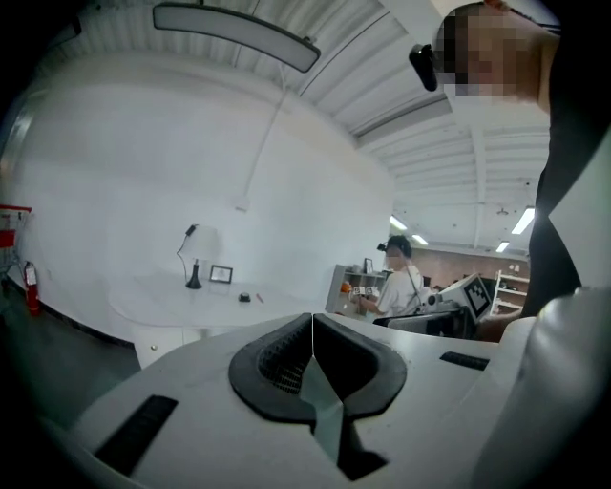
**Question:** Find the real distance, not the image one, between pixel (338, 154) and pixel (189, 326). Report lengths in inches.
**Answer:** 70.7 in

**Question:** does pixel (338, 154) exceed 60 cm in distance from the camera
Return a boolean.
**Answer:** true

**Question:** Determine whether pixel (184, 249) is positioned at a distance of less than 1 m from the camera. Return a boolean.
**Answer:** true

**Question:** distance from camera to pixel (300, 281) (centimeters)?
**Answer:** 128.4 cm

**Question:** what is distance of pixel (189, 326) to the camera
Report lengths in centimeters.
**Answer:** 41.6 cm

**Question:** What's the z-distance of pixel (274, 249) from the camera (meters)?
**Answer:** 1.138 m

